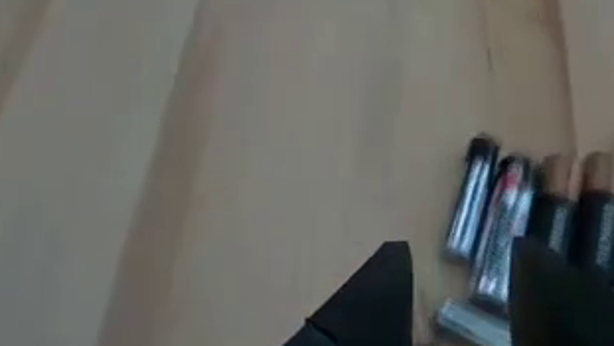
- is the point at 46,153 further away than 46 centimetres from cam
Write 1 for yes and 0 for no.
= 0
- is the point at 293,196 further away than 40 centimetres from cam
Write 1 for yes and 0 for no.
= 0
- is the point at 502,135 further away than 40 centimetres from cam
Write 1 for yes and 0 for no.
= 0
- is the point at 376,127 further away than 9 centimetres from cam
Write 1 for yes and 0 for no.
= 1
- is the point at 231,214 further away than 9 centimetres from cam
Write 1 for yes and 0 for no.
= 1
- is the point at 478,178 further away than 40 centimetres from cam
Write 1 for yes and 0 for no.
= 0
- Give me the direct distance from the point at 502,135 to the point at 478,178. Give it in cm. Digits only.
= 2.8
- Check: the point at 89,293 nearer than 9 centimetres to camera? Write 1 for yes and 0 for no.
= 0
